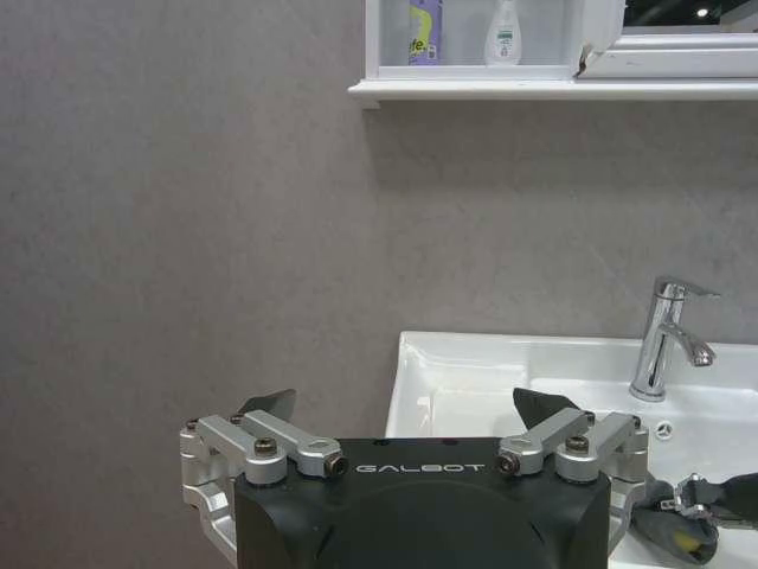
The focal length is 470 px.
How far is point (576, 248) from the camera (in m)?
0.76
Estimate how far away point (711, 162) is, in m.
0.71
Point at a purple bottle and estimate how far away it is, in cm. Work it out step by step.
Location: (422, 56)
Edge pixels: (412, 32), (441, 32)
Span in pixels = 441 - 412 = 29 px
Physical span: about 4.0 cm
Depth = focal length * physical span / span in pixels = 470 * 4.0 / 29 = 64.8 cm
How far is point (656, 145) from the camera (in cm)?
70.7
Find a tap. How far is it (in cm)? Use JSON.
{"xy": [665, 331], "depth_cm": 67.3}
